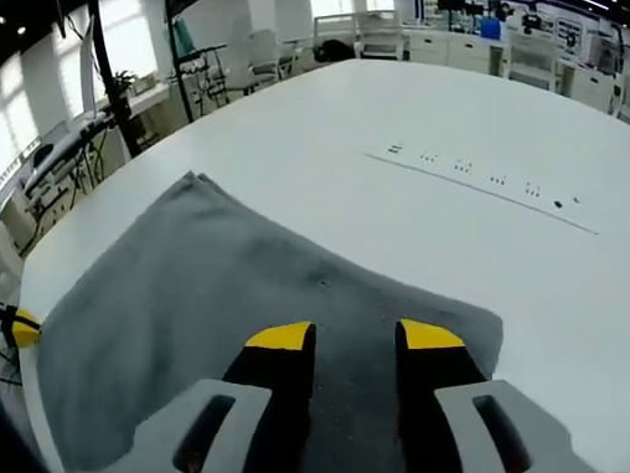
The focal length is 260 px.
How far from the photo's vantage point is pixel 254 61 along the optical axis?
2768 millimetres

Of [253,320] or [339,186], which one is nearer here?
[253,320]

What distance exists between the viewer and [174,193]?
31.3 centimetres

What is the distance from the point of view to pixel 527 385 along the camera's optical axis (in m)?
0.098

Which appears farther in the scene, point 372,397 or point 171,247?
point 171,247

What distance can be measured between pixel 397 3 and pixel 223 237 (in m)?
7.179

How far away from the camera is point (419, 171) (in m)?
0.255

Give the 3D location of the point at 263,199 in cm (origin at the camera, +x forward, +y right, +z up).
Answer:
(26.7, -5.4, 3.8)

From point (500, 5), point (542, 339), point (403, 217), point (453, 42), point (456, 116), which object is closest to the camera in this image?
point (542, 339)

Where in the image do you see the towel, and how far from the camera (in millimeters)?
[210, 277], 206 millimeters

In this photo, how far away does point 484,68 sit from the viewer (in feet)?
5.214

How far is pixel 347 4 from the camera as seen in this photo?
12.884ft

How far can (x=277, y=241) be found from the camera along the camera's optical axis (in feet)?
0.727

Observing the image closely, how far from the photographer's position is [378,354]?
14.1 cm

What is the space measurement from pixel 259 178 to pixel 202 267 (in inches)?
5.17

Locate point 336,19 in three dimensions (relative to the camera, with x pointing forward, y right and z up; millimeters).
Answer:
(2080, 157, 2288)

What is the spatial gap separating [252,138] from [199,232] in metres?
0.207

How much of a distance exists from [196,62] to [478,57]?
246.9 centimetres
